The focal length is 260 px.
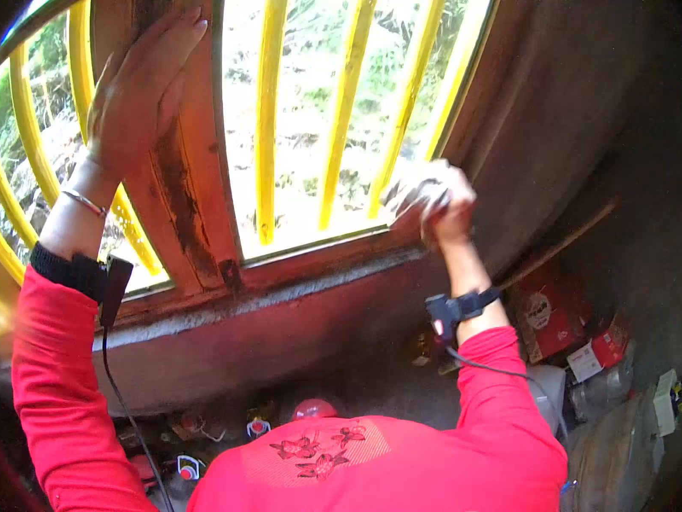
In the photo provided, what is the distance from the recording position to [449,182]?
1.110 ft

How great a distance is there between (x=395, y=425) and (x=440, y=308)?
0.19 m

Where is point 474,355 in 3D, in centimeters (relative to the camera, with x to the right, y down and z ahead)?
(18.3, 13.8, 30.8)

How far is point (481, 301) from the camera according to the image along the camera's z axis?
1.066ft

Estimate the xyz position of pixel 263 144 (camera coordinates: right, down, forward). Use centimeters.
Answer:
(-10.0, -14.3, 30.6)

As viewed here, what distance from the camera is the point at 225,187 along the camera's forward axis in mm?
278

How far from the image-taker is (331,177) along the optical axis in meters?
0.41

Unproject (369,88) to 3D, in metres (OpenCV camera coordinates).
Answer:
(0.211, -1.272, 1.697)

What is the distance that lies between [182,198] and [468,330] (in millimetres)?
412

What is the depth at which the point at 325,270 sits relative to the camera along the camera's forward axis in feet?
1.61

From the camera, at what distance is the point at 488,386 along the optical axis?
24.5 cm

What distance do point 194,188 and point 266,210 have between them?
0.15 m

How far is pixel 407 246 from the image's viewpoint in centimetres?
56.2

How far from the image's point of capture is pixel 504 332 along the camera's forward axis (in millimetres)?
299

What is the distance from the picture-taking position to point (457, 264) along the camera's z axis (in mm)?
355
